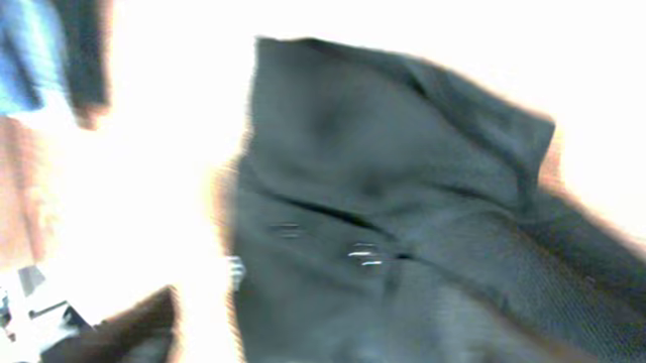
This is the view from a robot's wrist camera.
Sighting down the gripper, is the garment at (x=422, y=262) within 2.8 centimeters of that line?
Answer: no
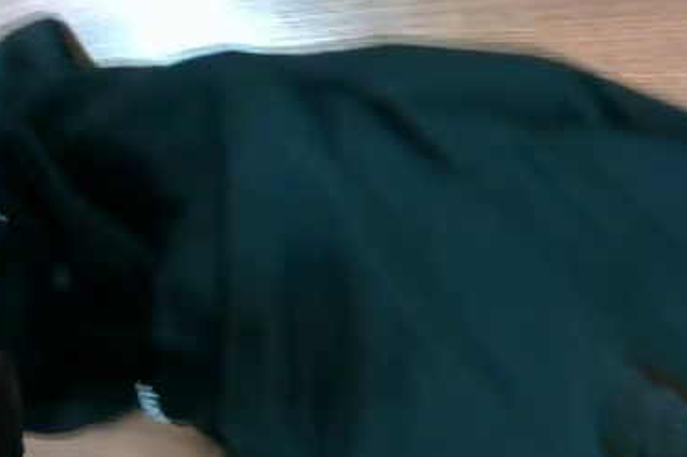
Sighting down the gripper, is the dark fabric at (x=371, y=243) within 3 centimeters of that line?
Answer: no
